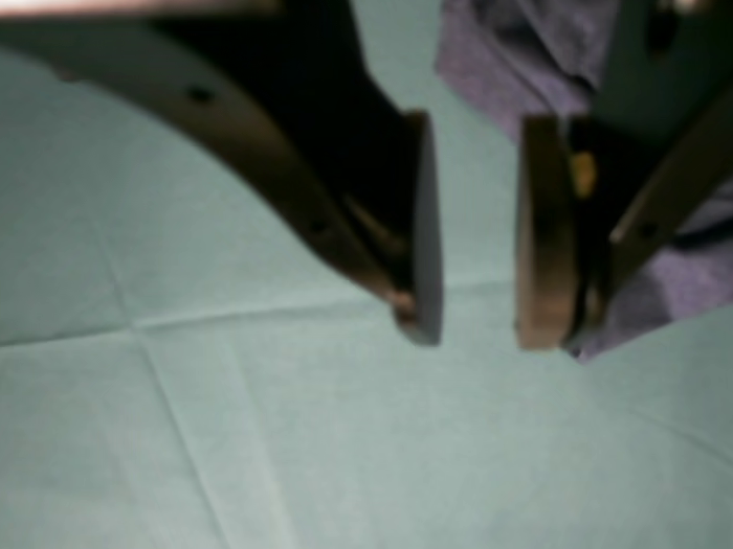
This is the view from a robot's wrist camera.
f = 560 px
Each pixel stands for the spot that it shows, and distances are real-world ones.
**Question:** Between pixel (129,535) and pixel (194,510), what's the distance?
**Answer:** Roughly 6.5 cm.

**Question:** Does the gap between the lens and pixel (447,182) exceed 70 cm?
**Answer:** Nope.

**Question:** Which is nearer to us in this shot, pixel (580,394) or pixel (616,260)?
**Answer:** Pixel (616,260).

